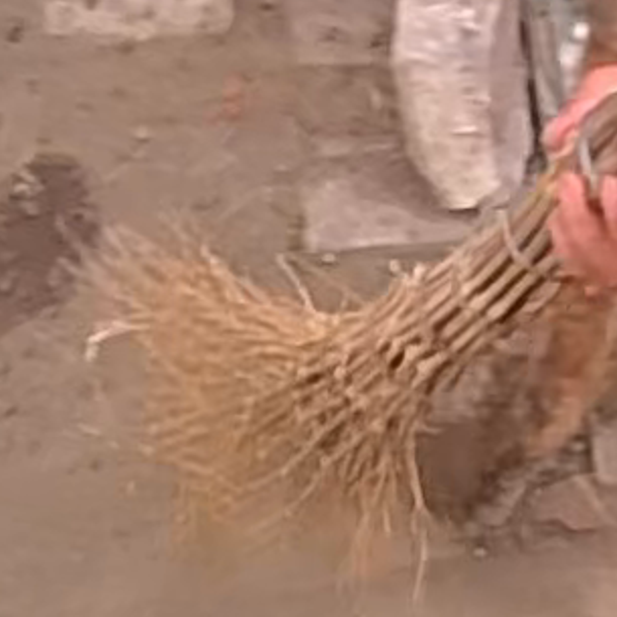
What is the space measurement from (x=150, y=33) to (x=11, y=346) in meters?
0.49

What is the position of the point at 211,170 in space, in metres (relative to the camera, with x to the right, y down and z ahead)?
(-0.118, -0.169, 1.735)

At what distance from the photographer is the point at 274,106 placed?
5.815ft

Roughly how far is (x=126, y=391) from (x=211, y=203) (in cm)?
31.4

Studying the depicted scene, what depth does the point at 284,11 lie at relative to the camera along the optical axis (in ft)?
5.97

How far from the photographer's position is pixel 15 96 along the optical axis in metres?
1.80

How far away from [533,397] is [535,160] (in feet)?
1.66

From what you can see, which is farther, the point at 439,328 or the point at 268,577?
the point at 268,577

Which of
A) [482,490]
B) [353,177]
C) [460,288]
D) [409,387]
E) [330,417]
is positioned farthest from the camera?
[353,177]

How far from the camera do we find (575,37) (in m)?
1.47

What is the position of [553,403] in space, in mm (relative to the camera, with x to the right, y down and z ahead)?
(223, 87, 1269)

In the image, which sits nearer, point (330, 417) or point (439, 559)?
point (330, 417)

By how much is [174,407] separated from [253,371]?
0.701ft

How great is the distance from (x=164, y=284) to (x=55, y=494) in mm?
288

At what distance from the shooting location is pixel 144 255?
4.907 ft

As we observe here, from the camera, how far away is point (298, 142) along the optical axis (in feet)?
5.75

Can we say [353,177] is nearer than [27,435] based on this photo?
No

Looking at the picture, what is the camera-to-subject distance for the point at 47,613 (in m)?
1.49

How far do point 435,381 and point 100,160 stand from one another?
3.172 ft

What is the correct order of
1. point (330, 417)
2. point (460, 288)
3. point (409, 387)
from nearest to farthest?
1. point (460, 288)
2. point (409, 387)
3. point (330, 417)

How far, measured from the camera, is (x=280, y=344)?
1.11m

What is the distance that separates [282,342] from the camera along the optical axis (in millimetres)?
1111

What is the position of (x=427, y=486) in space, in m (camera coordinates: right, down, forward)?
(0.123, 0.183, 1.445)
